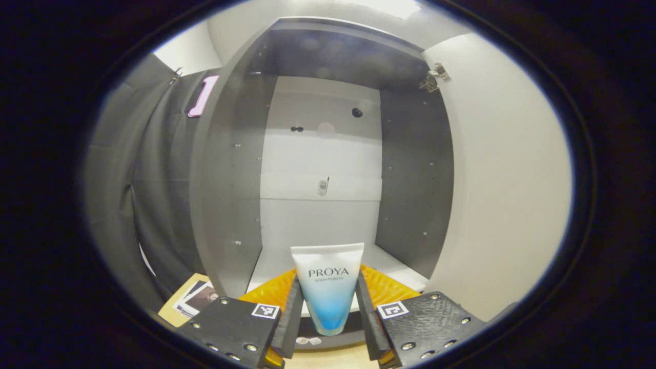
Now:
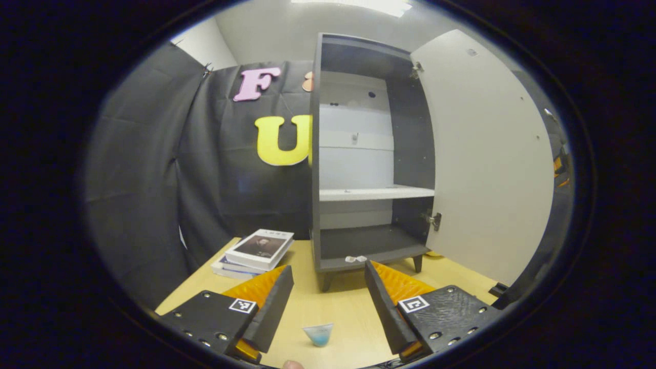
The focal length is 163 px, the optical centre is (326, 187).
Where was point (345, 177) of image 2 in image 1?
[305, 241]
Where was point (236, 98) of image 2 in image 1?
[190, 113]
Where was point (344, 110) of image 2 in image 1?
[311, 139]
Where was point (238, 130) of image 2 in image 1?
[188, 156]
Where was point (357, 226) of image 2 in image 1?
hidden
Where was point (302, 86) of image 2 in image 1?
hidden
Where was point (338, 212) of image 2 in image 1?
hidden
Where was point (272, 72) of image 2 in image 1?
hidden
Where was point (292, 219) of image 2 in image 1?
hidden
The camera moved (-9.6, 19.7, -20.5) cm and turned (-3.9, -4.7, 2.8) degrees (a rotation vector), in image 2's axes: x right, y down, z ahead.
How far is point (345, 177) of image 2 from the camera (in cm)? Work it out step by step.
Same point in image 1: (305, 241)
Lens distortion: too large to triangulate
Depth ~ 67.7 cm
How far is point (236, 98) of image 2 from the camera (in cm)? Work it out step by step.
Same point in image 1: (190, 113)
Lens distortion: too large to triangulate
Depth ~ 77.3 cm
